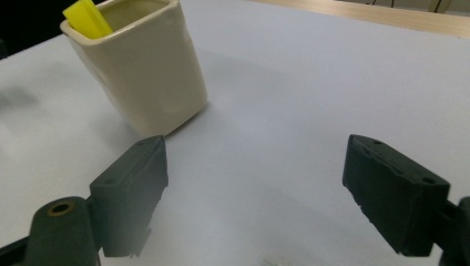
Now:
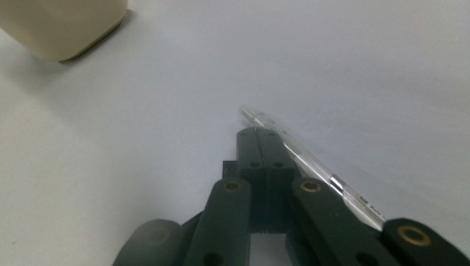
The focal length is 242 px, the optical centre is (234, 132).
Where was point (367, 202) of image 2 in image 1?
out of view
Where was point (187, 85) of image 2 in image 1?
[259, 170]
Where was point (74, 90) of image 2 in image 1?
[166, 163]
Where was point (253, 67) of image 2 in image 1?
[309, 160]
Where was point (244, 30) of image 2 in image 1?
[299, 129]
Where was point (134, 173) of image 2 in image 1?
[226, 239]
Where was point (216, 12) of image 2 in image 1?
[275, 111]
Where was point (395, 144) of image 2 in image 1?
hidden
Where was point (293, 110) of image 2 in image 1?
[344, 199]
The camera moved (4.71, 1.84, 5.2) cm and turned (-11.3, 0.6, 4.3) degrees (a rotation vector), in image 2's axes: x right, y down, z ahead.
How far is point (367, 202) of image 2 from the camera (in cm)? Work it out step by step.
In image 1: out of view, so can't triangulate
Depth ~ 8.9 cm
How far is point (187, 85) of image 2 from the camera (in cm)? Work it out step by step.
In image 1: (259, 170)
Lens distortion: small
With the camera's turn undone = (259, 170) rotated by (11.3, -0.6, -4.3) degrees = (257, 120)
Parallax in x = 257 - 187 = 70 px
Pixels from centre = 257 - 234 = 23 px
Depth = (focal length * move right - pixels from centre * move ahead) / parallax = (242 * 4.71 - 23 * 5.2) / 70 = (1139.82 - 119.6) / 70 = 1020.22 / 70 = 14.6 cm
